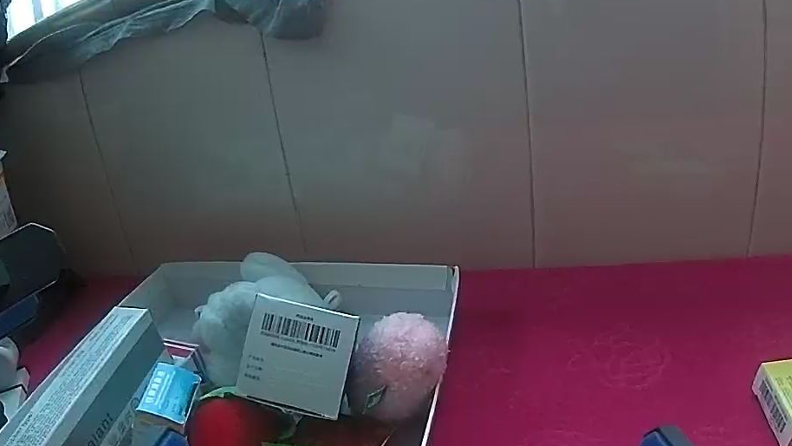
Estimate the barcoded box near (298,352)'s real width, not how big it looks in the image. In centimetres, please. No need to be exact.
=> around 5 centimetres
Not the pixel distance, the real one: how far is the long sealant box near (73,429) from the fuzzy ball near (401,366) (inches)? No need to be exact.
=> around 7 inches
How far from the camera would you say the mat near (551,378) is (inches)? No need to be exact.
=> around 13 inches
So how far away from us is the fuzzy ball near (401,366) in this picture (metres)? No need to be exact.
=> around 0.25 metres
